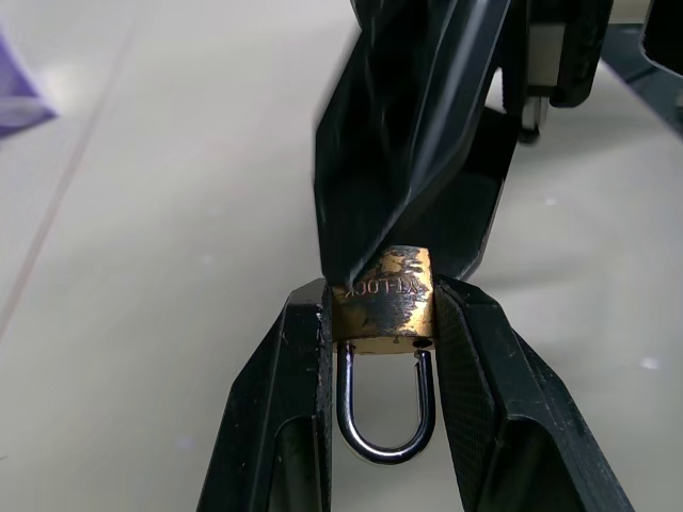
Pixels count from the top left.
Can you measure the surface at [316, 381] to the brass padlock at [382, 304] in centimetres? Approximately 3.0 cm.
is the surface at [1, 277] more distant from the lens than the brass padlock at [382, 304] Yes.
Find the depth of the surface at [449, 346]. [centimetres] Approximately 8.1 cm.
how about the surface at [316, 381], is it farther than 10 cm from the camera No.
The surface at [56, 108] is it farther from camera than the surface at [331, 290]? Yes.
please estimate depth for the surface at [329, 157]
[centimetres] Approximately 8.1 cm.
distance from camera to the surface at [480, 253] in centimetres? Approximately 11.4 cm.
